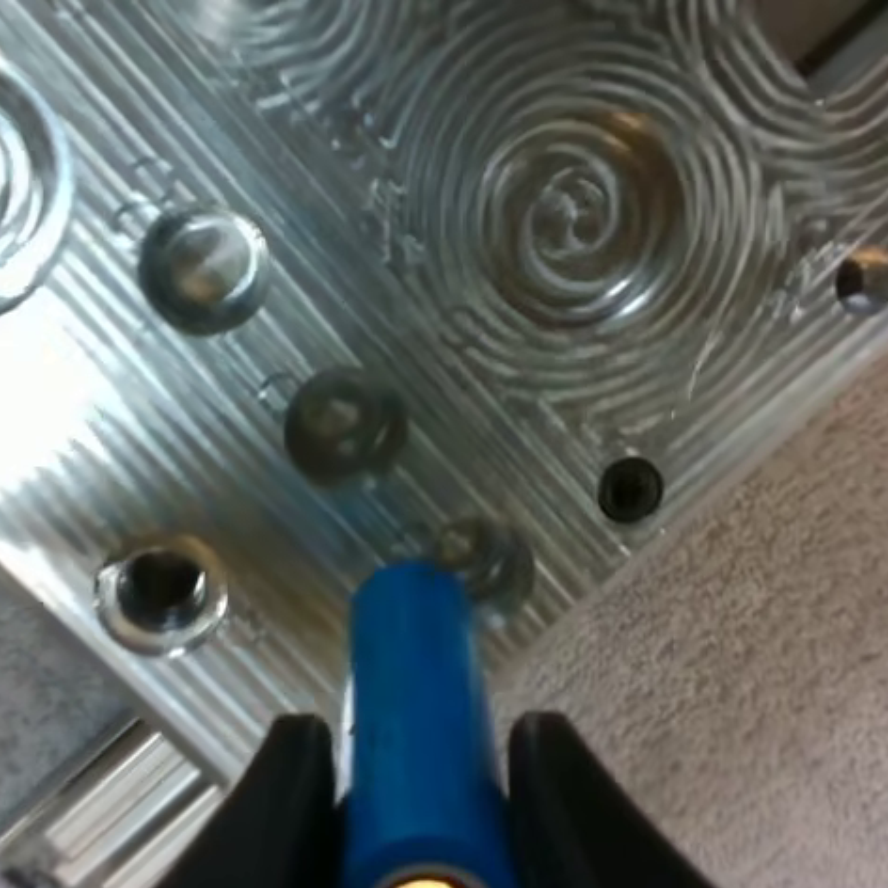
Question: To correct an aim that landed on the blue cylinder at [426, 817] when the metal fixture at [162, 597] was the target, which way in the image should it move, left or right?
A: right
B: left
Answer: B: left

Question: Is the strip of image to the left of the metal fixture narrower than the strip to its right?
A: no
B: yes
Answer: B: yes

Question: If pixel size alone were used to judge real size, would that method overestimate or underestimate the metal fixture relative to the blue cylinder at [426, 817]?
A: overestimate
B: underestimate
Answer: B: underestimate

Question: If the blue cylinder at [426, 817] and the metal fixture were lined up directly in front of the lens without changing how far each is from it, which would stay fully visible, the metal fixture or the blue cylinder at [426, 817]?
A: the blue cylinder
B: the metal fixture
Answer: A: the blue cylinder

